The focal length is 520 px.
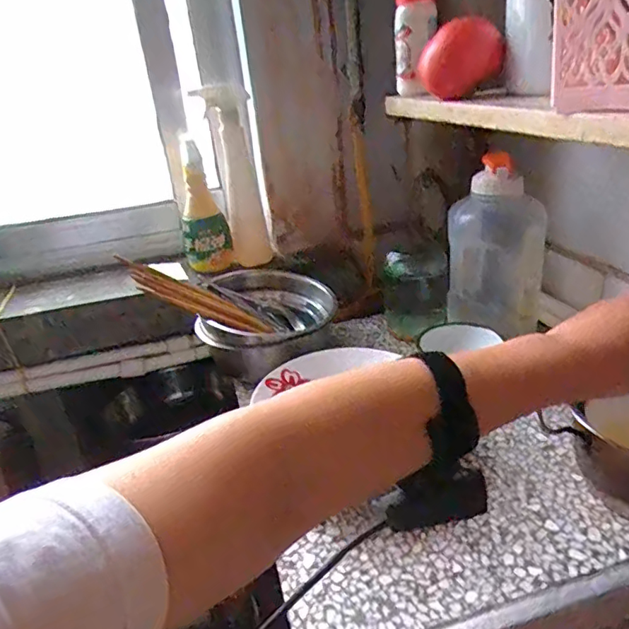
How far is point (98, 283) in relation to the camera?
0.810 m

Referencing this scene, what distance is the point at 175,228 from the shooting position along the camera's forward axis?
88.0cm

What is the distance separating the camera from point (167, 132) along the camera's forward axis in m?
0.889

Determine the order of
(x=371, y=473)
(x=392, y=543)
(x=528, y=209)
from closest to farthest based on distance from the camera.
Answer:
(x=371, y=473), (x=392, y=543), (x=528, y=209)

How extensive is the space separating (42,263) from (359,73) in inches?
22.08

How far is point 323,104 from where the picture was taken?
2.650 feet

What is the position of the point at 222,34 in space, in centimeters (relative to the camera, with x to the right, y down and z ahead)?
(-14.1, -42.8, 80.0)

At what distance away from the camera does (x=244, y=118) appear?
0.768 metres

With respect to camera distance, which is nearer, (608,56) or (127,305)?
(608,56)

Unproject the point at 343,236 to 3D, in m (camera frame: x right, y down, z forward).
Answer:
(0.048, -0.131, 0.880)

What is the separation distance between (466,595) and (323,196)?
2.043 ft

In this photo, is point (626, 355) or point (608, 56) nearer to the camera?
point (608, 56)

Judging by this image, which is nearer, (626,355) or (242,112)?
(626,355)

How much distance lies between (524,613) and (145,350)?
24.29 inches

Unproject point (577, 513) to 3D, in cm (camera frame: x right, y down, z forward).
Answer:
(22.8, 17.3, 45.5)

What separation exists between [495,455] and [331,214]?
48.8cm

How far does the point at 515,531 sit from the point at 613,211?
16.37 inches

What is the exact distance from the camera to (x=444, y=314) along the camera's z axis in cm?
75.6

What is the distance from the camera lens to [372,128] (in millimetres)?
792

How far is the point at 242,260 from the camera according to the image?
842mm

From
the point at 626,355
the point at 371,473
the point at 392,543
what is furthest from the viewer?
the point at 392,543

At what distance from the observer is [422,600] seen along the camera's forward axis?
15.73 inches

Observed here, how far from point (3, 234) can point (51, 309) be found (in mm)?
139
